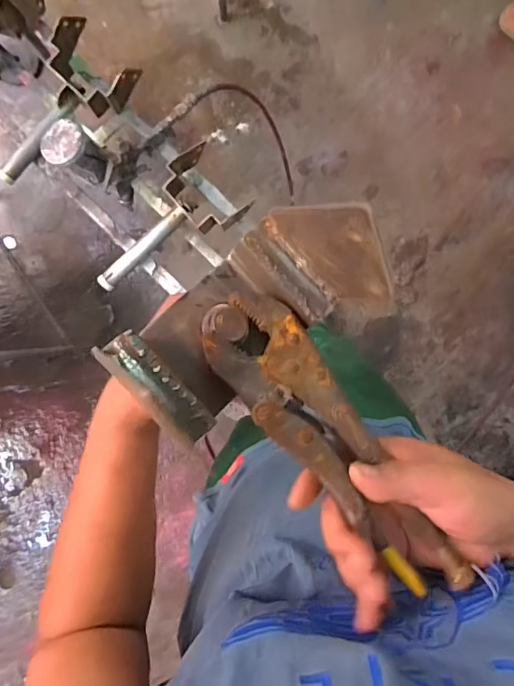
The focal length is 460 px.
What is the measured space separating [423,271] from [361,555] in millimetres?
1353

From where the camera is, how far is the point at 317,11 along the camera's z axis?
146.8cm

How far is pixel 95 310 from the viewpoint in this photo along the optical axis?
1.55 m

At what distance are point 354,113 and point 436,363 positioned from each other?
844 mm

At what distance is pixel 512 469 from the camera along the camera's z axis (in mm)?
1448

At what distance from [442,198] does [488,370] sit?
578mm

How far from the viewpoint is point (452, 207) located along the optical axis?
1546 millimetres

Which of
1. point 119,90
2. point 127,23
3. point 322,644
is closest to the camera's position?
point 322,644

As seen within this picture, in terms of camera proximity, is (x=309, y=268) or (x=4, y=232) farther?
(x=4, y=232)

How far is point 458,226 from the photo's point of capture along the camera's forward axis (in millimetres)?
1540

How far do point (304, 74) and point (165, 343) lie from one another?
1.50 m

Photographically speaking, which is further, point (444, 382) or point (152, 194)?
point (444, 382)

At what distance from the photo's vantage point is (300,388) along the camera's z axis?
0.29 m

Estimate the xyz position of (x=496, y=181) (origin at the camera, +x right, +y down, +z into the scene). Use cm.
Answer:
(78.7, -53.2, 151.3)

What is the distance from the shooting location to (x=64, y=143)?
0.76m

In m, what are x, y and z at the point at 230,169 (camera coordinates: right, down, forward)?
(-0.086, -0.565, 1.479)

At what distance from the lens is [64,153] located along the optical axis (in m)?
0.76

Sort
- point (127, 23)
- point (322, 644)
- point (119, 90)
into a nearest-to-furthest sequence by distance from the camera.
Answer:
point (322, 644) < point (119, 90) < point (127, 23)

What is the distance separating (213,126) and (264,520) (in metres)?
1.38

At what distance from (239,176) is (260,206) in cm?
11.7

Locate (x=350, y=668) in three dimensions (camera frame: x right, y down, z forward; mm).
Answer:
(50, 174, 252)

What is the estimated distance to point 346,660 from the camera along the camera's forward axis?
25.7 cm

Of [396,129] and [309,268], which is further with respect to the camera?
[396,129]
